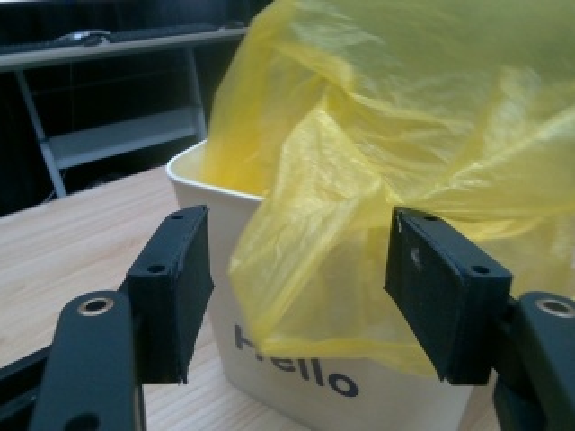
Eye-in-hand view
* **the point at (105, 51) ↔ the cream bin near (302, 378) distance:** 1.46 m.
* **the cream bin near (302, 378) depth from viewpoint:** 0.20 m.
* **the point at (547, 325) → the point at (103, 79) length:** 2.06 m.
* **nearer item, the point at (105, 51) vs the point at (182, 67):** The point at (105, 51).
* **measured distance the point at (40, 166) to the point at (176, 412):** 1.88 m.
